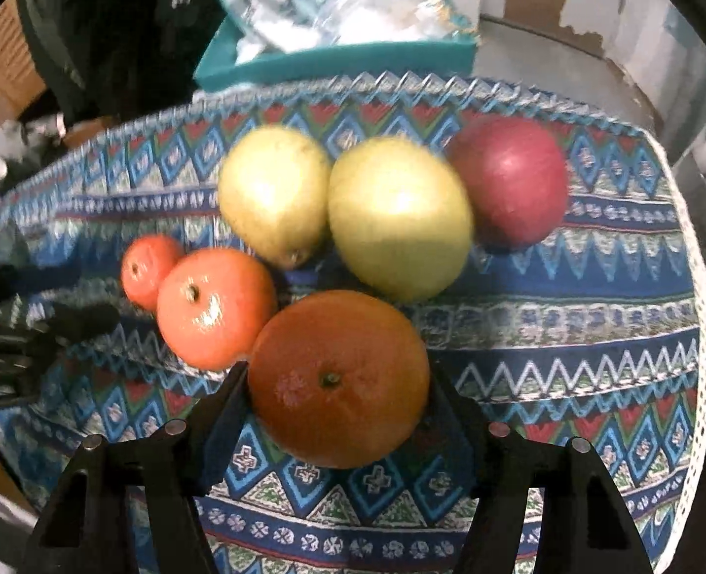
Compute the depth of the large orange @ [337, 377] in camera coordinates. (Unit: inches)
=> Estimated at 3.4 inches.
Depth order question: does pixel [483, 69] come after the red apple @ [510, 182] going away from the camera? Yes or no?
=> yes
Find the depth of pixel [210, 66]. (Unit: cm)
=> Approximately 29.9 centimetres.
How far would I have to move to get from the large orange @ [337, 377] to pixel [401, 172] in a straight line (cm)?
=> Approximately 8.2 centimetres.
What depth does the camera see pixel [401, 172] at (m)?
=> 0.115 metres.
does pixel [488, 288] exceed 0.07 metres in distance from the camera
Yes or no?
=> yes
